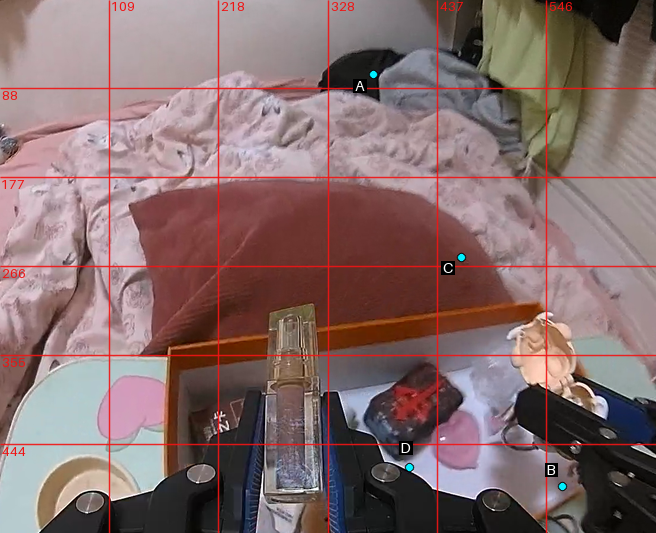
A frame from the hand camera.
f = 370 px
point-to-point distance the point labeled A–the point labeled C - 903 mm
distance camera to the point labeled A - 986 mm
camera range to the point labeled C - 286 mm
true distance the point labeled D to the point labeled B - 120 mm
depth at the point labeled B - 180 mm
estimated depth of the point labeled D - 194 mm
